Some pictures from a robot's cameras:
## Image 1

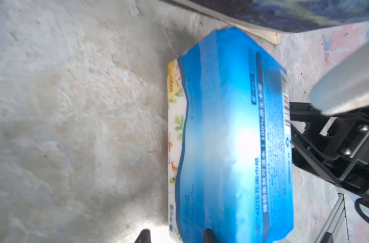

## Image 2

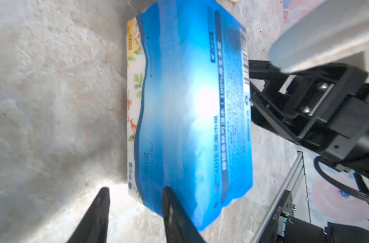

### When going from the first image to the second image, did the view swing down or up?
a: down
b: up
a

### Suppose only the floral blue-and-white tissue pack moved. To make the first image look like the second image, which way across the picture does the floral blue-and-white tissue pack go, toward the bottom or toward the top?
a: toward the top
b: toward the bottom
a

